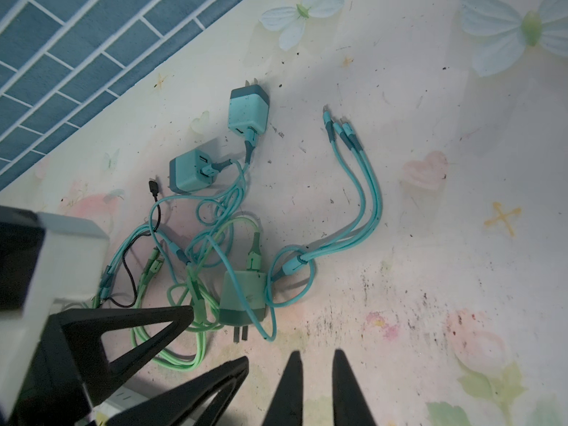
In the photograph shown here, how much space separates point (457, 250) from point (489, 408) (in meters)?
0.105

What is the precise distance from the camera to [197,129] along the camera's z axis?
36.3 centimetres

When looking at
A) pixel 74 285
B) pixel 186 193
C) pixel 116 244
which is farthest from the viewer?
pixel 116 244

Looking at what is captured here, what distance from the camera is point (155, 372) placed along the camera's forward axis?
0.303 m

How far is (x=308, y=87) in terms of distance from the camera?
0.286 meters

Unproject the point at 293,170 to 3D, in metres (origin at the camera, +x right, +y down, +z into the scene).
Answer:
(0.013, -0.043, 0.272)

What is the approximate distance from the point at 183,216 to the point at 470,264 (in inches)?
12.66

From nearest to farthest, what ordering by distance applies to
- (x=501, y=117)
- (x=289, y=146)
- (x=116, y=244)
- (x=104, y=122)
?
(x=501, y=117) → (x=289, y=146) → (x=116, y=244) → (x=104, y=122)

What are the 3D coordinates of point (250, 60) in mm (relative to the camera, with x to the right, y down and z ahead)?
(-41, -189, 343)

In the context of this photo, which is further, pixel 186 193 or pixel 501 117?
pixel 186 193

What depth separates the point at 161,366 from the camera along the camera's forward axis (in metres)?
0.300

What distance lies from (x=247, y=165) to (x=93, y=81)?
0.396 metres

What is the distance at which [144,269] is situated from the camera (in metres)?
0.343

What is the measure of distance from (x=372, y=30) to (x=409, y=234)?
21.2 centimetres

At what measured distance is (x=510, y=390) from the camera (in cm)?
14.6

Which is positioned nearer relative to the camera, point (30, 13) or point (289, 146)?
point (289, 146)

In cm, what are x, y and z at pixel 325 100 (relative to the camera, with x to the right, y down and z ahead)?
(4.8, -11.5, 27.2)

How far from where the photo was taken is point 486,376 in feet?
0.506

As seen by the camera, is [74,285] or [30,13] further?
[30,13]

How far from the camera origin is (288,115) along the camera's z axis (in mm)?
292

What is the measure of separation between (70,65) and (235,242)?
16.84 inches

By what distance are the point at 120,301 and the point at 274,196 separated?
26.2 centimetres

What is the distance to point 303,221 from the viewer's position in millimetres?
253
